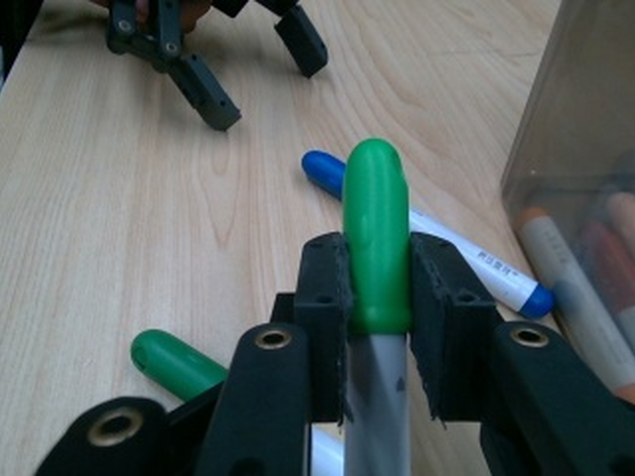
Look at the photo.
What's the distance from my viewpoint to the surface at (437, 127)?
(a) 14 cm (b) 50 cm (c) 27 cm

(c)

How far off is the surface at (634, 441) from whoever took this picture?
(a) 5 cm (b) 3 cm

(a)

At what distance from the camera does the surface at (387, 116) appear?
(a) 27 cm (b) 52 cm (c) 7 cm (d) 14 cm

(a)

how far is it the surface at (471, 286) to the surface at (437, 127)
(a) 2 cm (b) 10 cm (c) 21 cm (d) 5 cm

(c)

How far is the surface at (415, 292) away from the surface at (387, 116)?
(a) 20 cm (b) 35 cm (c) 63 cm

(a)

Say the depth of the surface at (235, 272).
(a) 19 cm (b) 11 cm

(a)

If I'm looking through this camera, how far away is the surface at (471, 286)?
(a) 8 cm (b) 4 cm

(a)

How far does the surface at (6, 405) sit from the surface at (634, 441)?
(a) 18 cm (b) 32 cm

(a)

